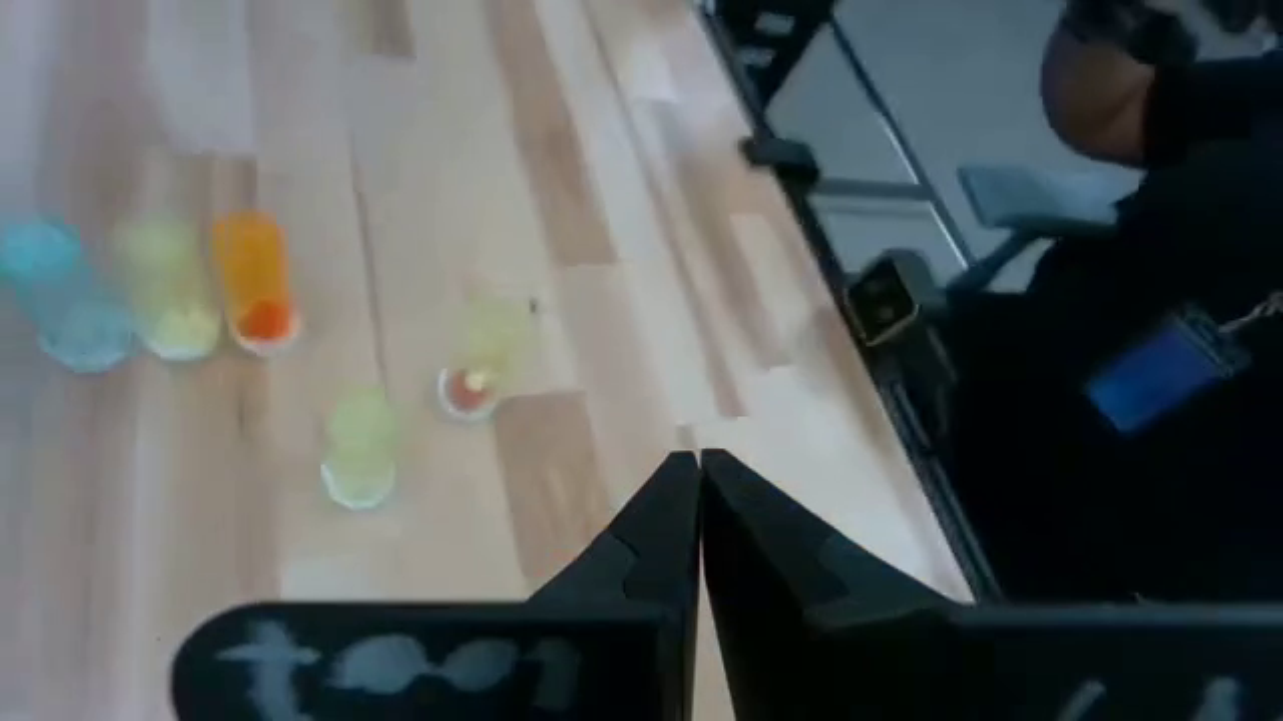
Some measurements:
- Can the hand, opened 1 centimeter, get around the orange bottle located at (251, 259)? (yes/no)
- no
